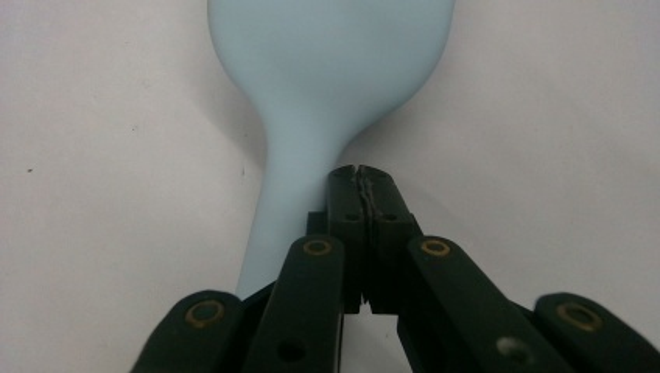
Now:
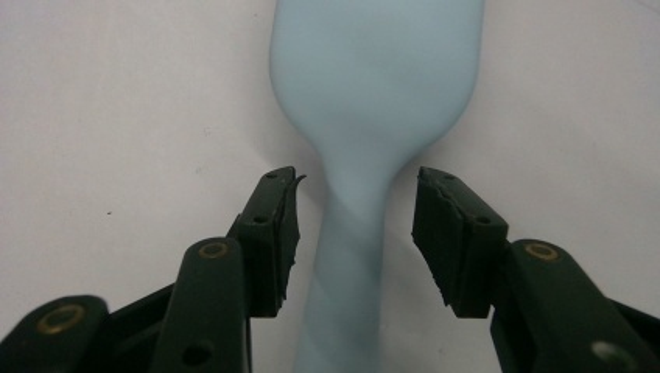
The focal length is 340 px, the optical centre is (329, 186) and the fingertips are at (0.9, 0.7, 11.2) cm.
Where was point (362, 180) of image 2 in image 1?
[307, 152]
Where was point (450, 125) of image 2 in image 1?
[412, 93]
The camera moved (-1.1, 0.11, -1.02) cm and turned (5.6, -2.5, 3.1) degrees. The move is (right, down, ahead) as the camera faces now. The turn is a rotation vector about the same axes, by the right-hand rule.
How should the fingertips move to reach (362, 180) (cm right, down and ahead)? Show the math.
Same point in image 1: (307, 152)
Lens distortion: small
With the camera's turn undone = (307, 152) rotated by (-5.6, 2.5, -3.1) degrees = (321, 186)
Parallax in x = 321 - 362 = -41 px
Pixels from centre = 321 - 329 = -8 px
Depth = (focal length × move right - pixels from centre × move ahead) / parallax = (340 × (-1.1) - (-8) × (-1.02)) / (-41) = (-374 - 8.16) / (-41) = -382.16 / (-41) = 9.3 cm
Right of the camera = (x - centre x) × depth / focal length = (362 - 329) × 9.3 / 340 = 0.9 cm
Down from the camera = (y - centre y) × depth / focal length = (180 - 186) × 9.3 / 340 = -0.2 cm
Offset = (right, down, depth) - fingertips = (0.9, -0.2, 9.3) - (0.9, 0.7, 11.2) = (0.0, -0.9, -1.9) cm
Between the fingers? maybe
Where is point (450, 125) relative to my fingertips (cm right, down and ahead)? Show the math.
Same point in image 1: (412, 93)
Lens distortion: small
With the camera's turn undone = (412, 93) rotated by (-5.6, 2.5, -3.1) degrees = (422, 122)
Parallax in x = 422 - 450 = -28 px
Pixels from centre = 422 - 329 = 93 px
Depth = (focal length × move right - pixels from centre × move ahead) / parallax = (340 × (-1.1) - 93 × (-1.02)) / (-28) = (-374 - (-94.86)) / (-28) = -279.14 / (-28) = 10.0 cm
Right of the camera = (x - centre x) × depth / focal length = (450 - 329) × 10.0 / 340 = 3.6 cm
Down from the camera = (y - centre y) × depth / focal length = (125 - 186) × 10.0 / 340 = -1.8 cm
Offset = (right, down, depth) - fingertips = (3.6, -1.8, 10.0) - (0.9, 0.7, 11.2) = (2.7, -2.5, -1.2) cm
Between the fingers? no
